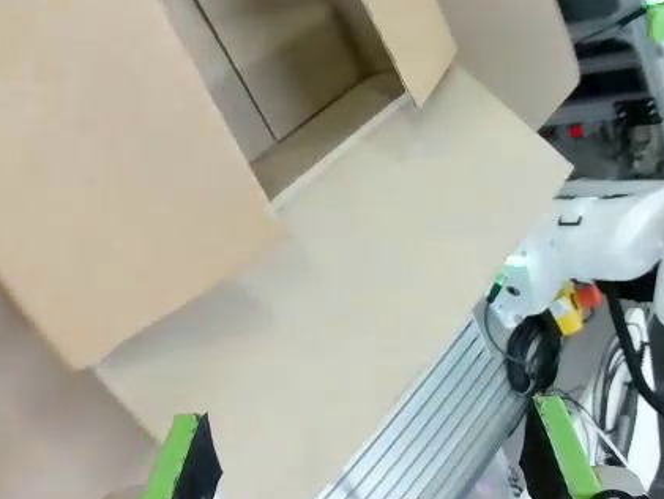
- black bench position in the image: not in this picture
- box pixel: (x=216, y=67)
